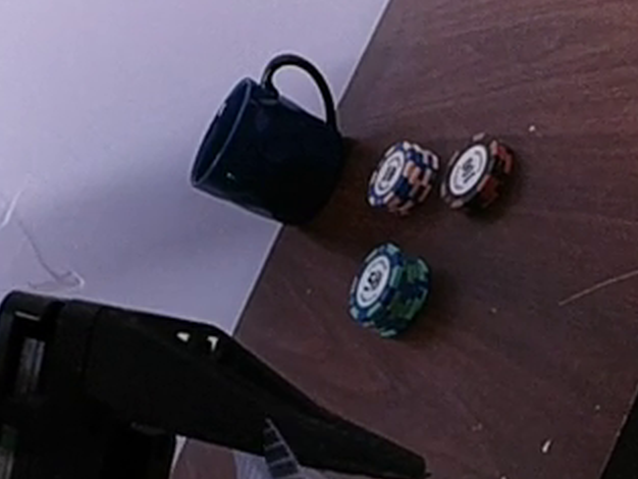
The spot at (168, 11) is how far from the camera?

57.3 centimetres.

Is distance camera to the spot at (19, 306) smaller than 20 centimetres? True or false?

True.

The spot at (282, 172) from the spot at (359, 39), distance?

21.1 centimetres.

